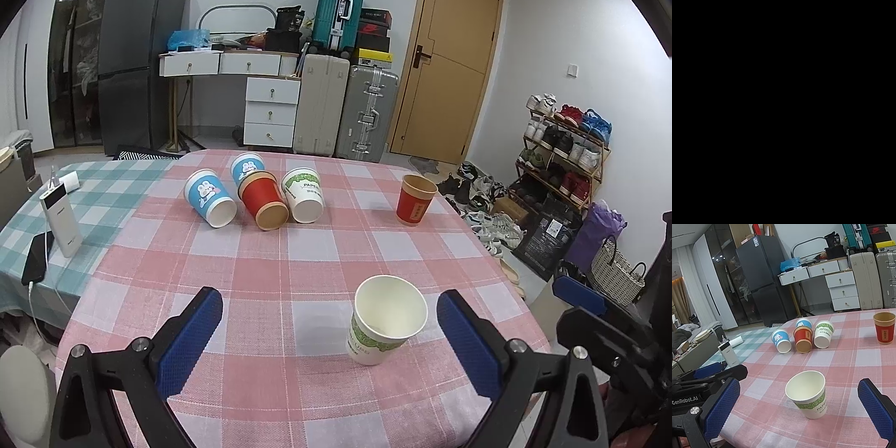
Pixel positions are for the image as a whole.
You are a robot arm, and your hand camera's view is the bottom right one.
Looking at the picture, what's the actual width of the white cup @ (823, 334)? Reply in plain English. The white cup @ (823, 334): about 6.1 cm.
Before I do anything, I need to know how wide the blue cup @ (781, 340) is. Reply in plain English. Around 6.0 cm, I'd say.
